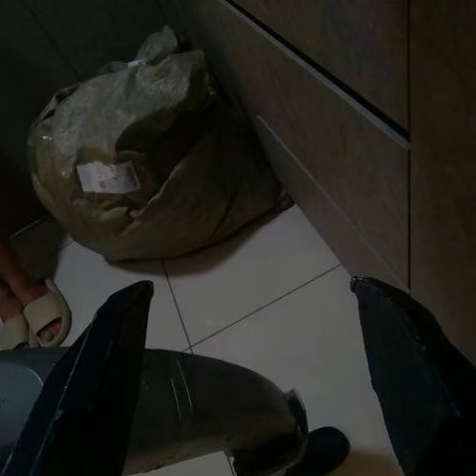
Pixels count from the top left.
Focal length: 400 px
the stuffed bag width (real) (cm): 47
